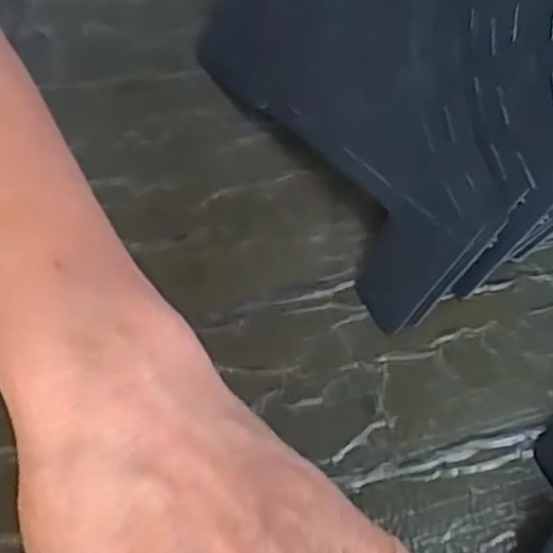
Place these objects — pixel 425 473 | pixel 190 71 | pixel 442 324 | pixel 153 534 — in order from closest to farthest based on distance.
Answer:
pixel 153 534 < pixel 425 473 < pixel 442 324 < pixel 190 71

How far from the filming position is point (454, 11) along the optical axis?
0.32 meters

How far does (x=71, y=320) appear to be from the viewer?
194mm

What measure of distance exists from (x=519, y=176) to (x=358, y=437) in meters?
0.13

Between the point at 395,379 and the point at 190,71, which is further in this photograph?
the point at 190,71

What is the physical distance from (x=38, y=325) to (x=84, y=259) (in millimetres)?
22

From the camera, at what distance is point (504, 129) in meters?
0.31

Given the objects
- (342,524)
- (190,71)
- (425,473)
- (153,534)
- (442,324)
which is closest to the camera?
(153,534)

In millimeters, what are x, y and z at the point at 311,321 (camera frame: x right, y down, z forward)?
(14, 18, 301)

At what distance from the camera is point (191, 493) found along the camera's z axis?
0.634ft

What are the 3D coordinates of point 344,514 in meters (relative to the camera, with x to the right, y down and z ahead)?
(0.020, 0.069, 0.217)

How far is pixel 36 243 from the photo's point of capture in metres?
0.20

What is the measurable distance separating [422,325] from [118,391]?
144 mm

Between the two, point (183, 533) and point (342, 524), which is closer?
point (183, 533)

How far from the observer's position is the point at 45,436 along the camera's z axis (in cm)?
19.2

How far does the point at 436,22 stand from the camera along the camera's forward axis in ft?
1.05

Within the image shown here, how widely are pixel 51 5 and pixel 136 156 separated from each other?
0.366 ft

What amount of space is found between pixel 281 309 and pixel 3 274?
130mm

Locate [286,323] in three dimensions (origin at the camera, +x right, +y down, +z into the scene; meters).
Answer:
(0.005, 0.019, 0.301)

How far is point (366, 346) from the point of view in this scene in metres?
0.30

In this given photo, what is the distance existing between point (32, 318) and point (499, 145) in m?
0.21

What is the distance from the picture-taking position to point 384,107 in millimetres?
319
